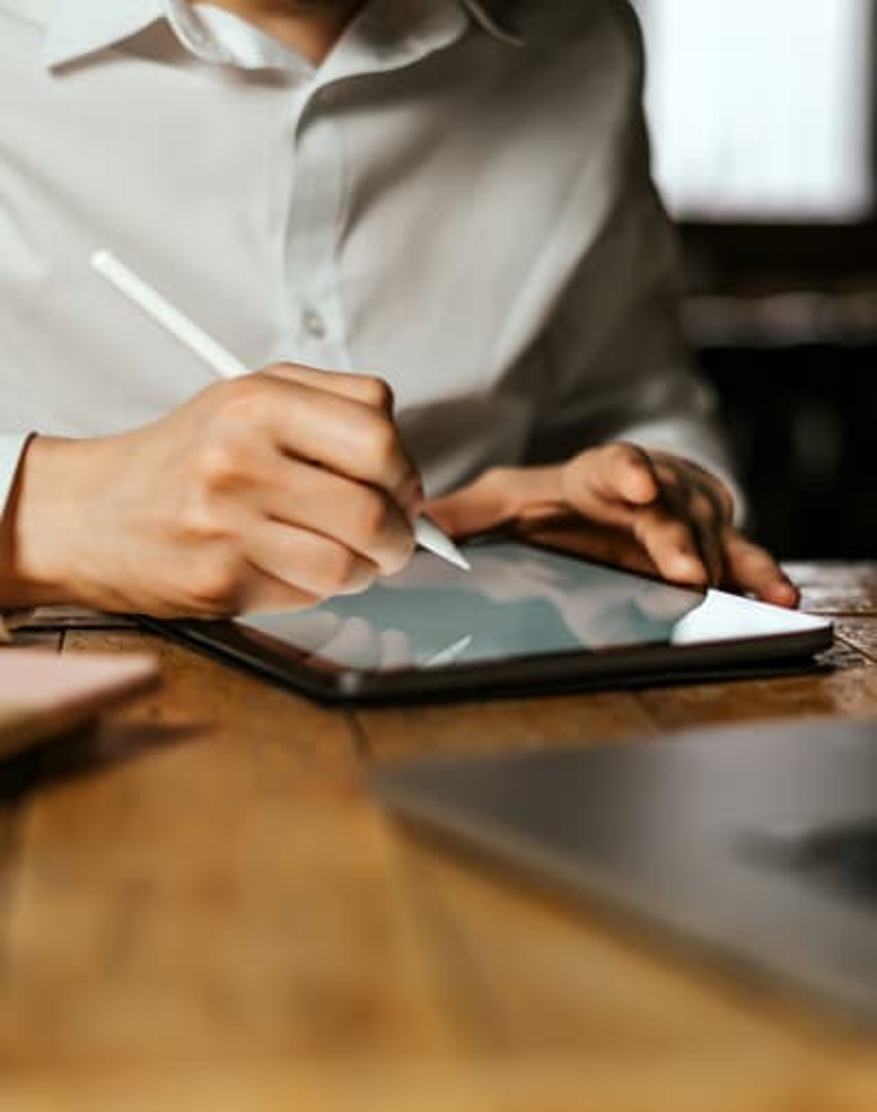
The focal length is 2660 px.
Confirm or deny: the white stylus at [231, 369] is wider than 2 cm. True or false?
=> False.
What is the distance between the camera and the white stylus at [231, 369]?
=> 92.3 cm.
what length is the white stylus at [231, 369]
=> 17.0 cm.
